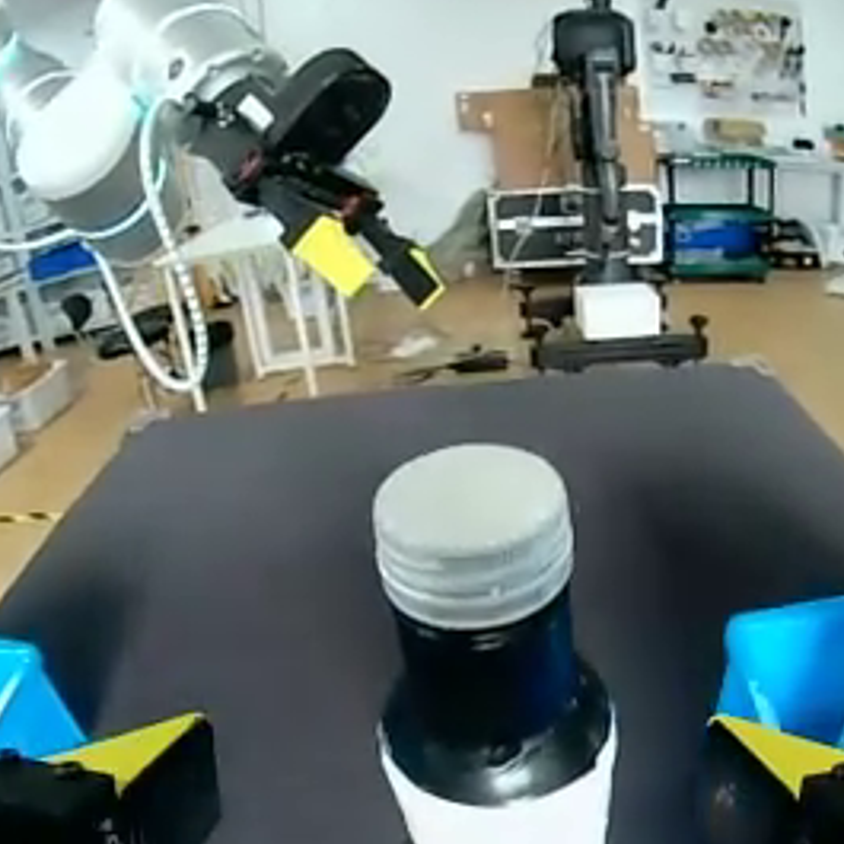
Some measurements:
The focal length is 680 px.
**If a horizontal line swept down the image from its top edge, which would it touch first, the bottle at <501, 727> or the cap at <472, 514>?**
The cap.

**Suppose you tipped the photo onto its side so its top edge faced right. Which of the cap at <472, 514> or the bottle at <501, 727> would sit nearer the left edge?**
The bottle.

